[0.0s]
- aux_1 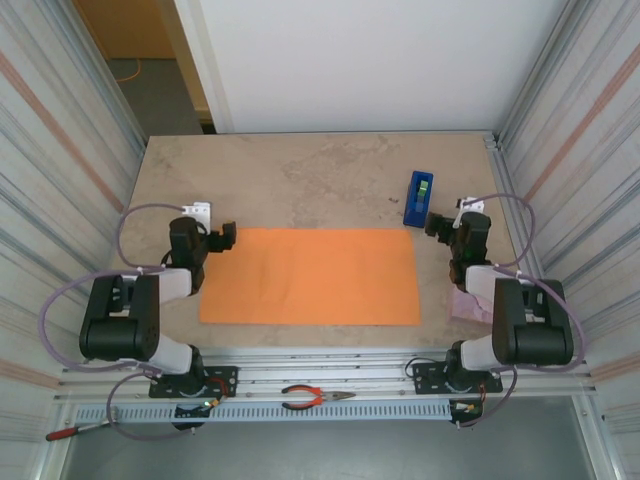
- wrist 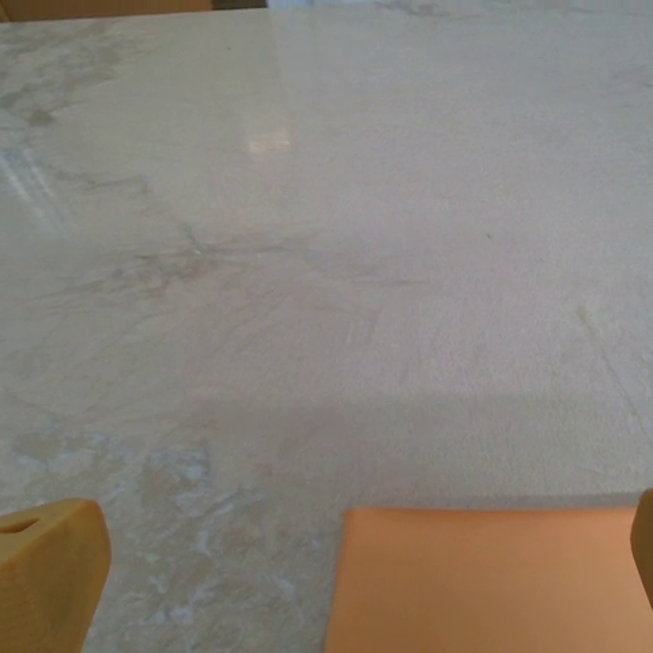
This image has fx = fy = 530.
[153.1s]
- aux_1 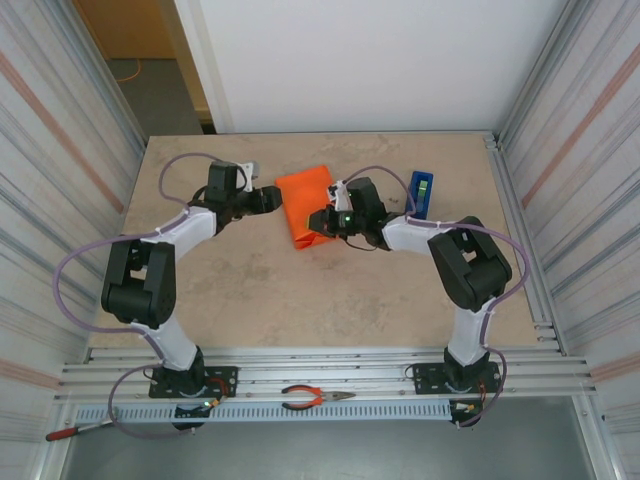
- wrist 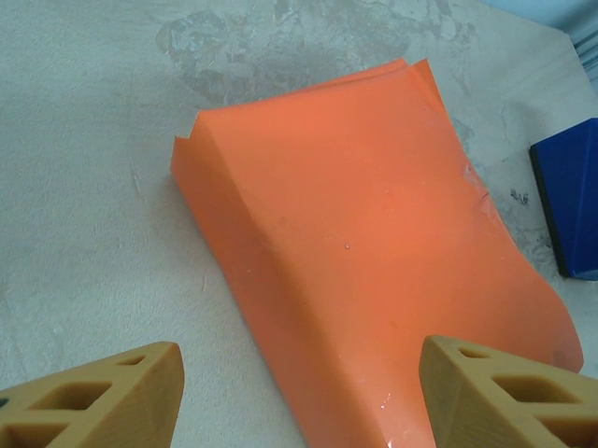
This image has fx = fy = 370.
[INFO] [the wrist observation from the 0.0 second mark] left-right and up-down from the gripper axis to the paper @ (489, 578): 3.7 cm to the right, 6.3 cm down
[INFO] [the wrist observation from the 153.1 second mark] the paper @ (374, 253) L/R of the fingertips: Right
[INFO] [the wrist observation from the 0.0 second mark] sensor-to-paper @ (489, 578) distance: 15.4 cm
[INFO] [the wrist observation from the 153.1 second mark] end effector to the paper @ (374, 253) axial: 7.1 cm
